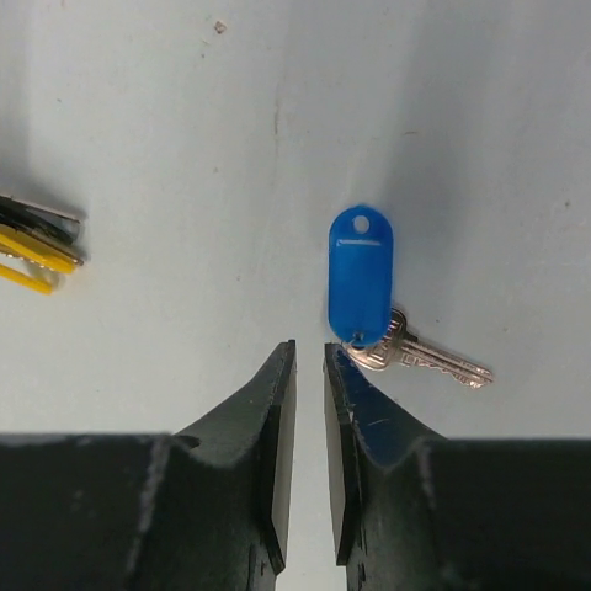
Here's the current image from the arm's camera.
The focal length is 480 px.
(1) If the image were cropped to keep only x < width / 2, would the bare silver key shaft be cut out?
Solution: yes
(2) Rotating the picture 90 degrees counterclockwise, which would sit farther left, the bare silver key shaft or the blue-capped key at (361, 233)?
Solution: the blue-capped key
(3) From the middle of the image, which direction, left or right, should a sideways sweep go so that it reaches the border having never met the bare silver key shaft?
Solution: left
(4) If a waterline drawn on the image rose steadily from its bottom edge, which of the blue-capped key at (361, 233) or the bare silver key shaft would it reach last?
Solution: the blue-capped key
